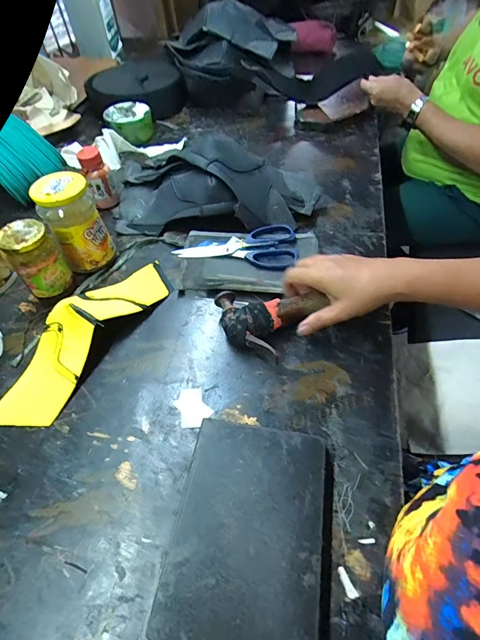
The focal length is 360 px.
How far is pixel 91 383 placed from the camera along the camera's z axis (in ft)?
1.44

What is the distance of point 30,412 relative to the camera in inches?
16.41

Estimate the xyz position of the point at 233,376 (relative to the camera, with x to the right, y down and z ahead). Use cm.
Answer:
(-0.9, 6.9, 43.8)

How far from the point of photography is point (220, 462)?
13.86 inches

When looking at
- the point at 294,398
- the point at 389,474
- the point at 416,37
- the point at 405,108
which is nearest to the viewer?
the point at 389,474

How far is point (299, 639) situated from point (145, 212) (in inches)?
23.39

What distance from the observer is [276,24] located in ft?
2.93

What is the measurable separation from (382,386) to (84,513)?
1.143 feet

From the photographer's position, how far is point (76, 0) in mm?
1026

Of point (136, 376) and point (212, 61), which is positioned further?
point (212, 61)

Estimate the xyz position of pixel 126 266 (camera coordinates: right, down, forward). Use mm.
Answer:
(-181, -85, 567)

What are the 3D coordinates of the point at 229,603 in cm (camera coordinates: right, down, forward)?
(-0.8, 22.8, 28.6)

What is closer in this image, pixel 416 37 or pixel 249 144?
pixel 249 144

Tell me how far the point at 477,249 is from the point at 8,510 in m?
0.99

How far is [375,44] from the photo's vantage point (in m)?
1.61

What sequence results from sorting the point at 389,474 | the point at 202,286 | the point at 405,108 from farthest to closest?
the point at 405,108 → the point at 202,286 → the point at 389,474

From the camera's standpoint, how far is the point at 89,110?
34.03 inches

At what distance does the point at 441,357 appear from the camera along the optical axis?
2.186 feet

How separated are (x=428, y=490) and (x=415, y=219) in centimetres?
70.0

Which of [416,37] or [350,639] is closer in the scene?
[350,639]

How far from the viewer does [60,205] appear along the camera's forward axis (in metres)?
0.47

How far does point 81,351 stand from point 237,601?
309 millimetres

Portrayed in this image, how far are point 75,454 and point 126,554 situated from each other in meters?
0.12
